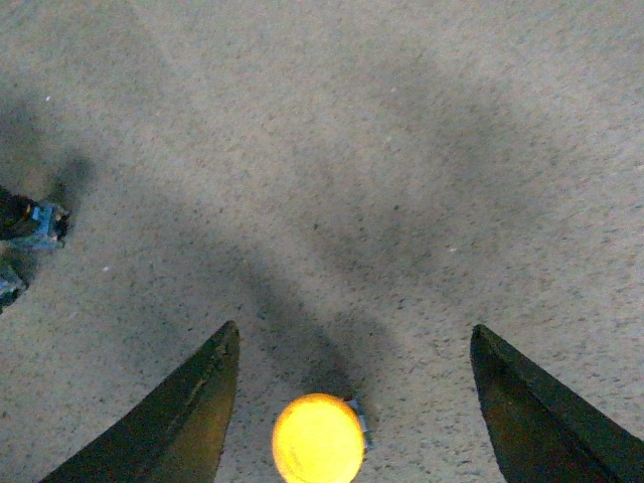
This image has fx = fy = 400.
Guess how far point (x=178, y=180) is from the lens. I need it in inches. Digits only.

12

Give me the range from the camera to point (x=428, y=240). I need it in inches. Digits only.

11

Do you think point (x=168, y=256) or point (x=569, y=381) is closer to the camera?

point (x=569, y=381)

